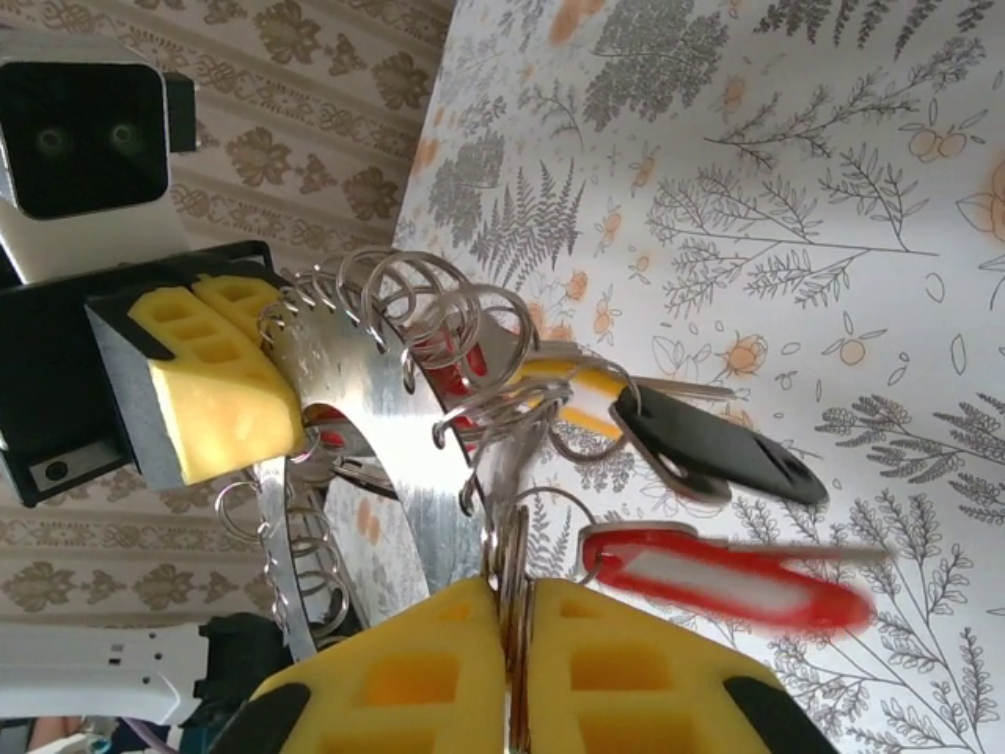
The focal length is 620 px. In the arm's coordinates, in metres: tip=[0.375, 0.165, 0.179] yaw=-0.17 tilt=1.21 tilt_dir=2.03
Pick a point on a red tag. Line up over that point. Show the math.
Red tag: at (650, 561)
Spot straight below the gripper: (994, 617)
Error right in the image ≈ 0.003 m
Error up in the image ≈ 0.009 m
Image right, in the arm's axes = (cos(yaw), sin(yaw)) = (cos(-0.17), sin(-0.17)) = (0.986, -0.169)
Image up, in the arm's axes = (-sin(yaw), cos(yaw)) = (0.169, 0.986)
Move = error right × image right + error up × image up = 0.003 × (0.986, -0.169) + 0.009 × (0.169, 0.986) = (0.004, 0.008) m
Goal = tip + move = (0.375, 0.165) + (0.004, 0.008) = (0.379, 0.173) m
Distance to move = √(0.004² + 0.008²) = 0.009 m
Lined up to begin with (within 0.02 m)? 0.009 < 0.02, so yes
